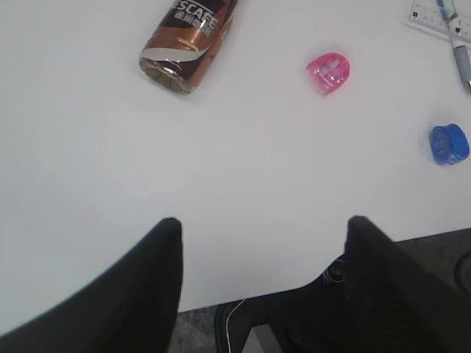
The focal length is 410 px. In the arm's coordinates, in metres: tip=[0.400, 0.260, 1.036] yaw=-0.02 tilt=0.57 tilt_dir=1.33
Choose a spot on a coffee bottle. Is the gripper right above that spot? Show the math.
Coffee bottle: at (194, 24)
Spot straight below the gripper: (219, 226)
Error right in the image ≈ -0.028 m
Error up in the image ≈ 0.174 m
Image right, in the arm's axes = (cos(yaw), sin(yaw)) = (cos(-0.02), sin(-0.02)) = (1.000, -0.020)
Image up, in the arm's axes = (-sin(yaw), cos(yaw)) = (0.020, 1.000)
Move = error right × image right + error up × image up = -0.028 × (1.000, -0.020) + 0.174 × (0.020, 1.000) = (-0.025, 0.175) m
New position = tip + move = (0.400, 0.260) + (-0.025, 0.175) = (0.375, 0.435) m
Distance to move = √((-0.025)² + 0.175²) = 0.177 m
Lined up (within 0.02 m)? 0.177 ≥ 0.02, so no
